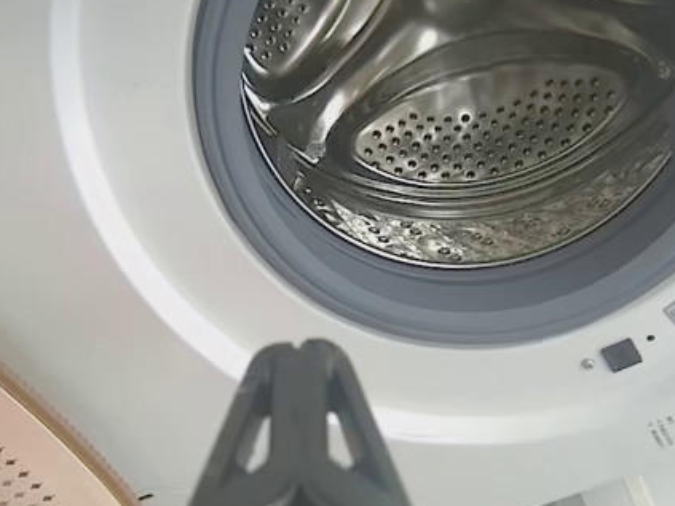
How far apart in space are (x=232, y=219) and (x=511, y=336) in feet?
0.677

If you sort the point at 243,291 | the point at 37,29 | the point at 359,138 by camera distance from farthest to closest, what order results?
the point at 359,138
the point at 243,291
the point at 37,29

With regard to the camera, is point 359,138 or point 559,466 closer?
point 559,466

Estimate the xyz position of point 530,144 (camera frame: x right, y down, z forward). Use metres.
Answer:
(0.205, -0.115, 0.845)

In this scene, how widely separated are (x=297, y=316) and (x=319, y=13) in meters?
0.391

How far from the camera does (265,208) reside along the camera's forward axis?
20.03 inches

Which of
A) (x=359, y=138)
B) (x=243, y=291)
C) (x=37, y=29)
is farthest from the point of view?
(x=359, y=138)

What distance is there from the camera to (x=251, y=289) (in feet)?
1.760

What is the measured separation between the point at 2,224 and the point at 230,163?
15.8cm

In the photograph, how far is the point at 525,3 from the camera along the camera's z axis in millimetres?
792

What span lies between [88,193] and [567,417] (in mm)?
365

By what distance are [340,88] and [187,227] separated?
15.36 inches

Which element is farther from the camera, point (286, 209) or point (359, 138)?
point (359, 138)

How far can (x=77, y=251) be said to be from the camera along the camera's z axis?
514mm

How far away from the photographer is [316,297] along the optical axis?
536 millimetres

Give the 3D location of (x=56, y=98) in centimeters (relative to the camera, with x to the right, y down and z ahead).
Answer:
(-16.6, -9.1, 46.4)

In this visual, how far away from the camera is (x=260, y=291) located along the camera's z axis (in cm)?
53.6

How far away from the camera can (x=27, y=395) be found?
0.508 meters

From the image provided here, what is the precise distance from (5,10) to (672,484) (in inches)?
76.21

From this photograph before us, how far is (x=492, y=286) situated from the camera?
55.2 centimetres

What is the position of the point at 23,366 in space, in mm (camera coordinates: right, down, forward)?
(-233, 84, 570)

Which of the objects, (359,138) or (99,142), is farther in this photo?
(359,138)

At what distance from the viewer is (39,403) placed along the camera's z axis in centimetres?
51.2
